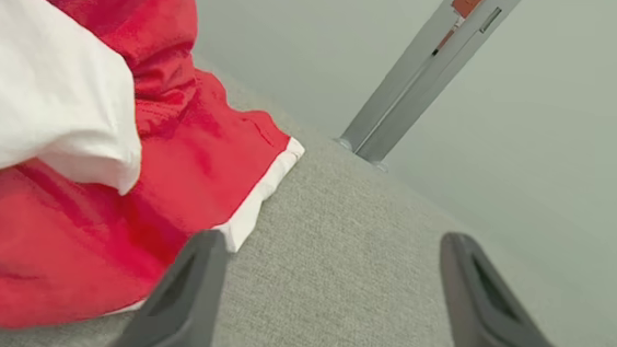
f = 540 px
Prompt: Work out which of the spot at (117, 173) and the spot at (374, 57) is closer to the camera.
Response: The spot at (117, 173)

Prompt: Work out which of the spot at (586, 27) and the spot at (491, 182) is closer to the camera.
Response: The spot at (586, 27)

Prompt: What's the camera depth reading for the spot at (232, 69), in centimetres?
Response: 74.7 centimetres

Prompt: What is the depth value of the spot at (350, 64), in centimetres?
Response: 72.8 centimetres

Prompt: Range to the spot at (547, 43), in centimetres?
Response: 68.6 centimetres

